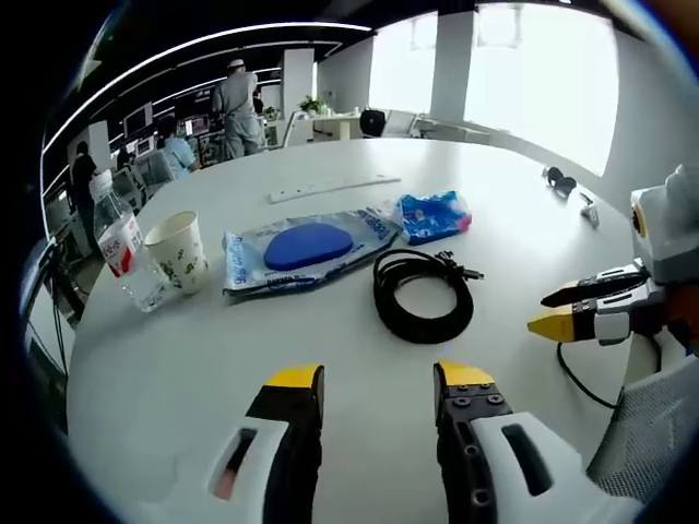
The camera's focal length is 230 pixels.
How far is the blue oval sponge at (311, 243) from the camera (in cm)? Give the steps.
Physical size ≈ 11.0 cm
Edge pixels: (263, 256), (349, 233)
Apparent size = √((349 - 263)² + (256 - 233)²) = 89 px
Distance = focal length · physical size / apparent size = 230 · 11.0 / 89 = 28.4 cm
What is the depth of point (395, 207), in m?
0.314
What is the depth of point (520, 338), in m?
0.193
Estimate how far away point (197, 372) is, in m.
0.147
